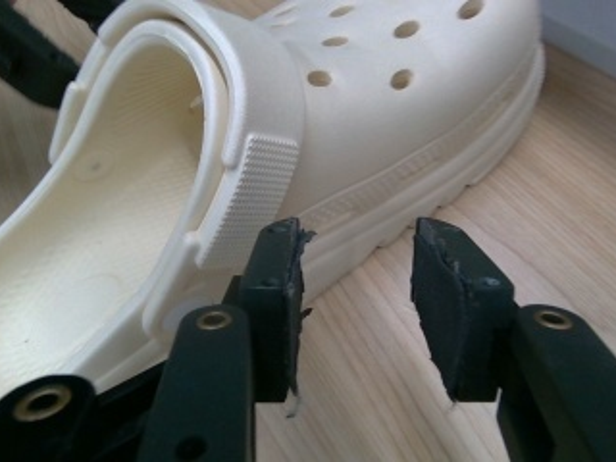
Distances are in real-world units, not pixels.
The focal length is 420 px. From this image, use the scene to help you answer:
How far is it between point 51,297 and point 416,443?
0.141 metres

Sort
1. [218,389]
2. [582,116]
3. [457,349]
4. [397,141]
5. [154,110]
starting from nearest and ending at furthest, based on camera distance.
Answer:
[218,389], [457,349], [397,141], [154,110], [582,116]

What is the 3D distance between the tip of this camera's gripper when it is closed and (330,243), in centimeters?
3.3

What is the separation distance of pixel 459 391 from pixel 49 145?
26.9 cm

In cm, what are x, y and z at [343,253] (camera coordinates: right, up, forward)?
(1.4, -0.8, 15.8)

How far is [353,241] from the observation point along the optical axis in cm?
15.4

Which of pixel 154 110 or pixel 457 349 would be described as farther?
pixel 154 110

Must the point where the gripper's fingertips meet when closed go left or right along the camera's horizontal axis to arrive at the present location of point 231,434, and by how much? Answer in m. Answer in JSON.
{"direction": "left", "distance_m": 0.022}

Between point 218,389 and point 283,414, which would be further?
point 283,414

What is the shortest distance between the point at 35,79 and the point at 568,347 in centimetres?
17.4

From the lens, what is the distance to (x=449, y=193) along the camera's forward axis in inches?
6.56

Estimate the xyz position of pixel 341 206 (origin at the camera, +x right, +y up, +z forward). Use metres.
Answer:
(0.011, 0.008, 0.138)

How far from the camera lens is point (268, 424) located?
156mm

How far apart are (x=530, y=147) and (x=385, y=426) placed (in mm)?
129

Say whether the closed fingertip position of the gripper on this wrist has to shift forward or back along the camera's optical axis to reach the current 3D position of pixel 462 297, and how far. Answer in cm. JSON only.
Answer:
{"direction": "back", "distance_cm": 3.7}

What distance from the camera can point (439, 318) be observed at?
3.40 inches

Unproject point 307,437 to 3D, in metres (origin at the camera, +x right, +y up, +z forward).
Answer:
(0.000, -0.074, 0.150)

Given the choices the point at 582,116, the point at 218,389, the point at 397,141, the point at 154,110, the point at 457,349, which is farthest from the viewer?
the point at 582,116

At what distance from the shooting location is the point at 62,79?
0.147 meters

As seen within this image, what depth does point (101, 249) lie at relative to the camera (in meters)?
0.162

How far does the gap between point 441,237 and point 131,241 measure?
0.120m

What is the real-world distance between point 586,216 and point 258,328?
147mm

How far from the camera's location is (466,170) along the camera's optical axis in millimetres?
163

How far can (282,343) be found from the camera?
72 millimetres

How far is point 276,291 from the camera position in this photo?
0.070 m

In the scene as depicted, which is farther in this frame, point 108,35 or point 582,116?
point 582,116

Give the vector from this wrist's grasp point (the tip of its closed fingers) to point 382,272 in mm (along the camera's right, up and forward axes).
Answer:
(17, -10, 57)
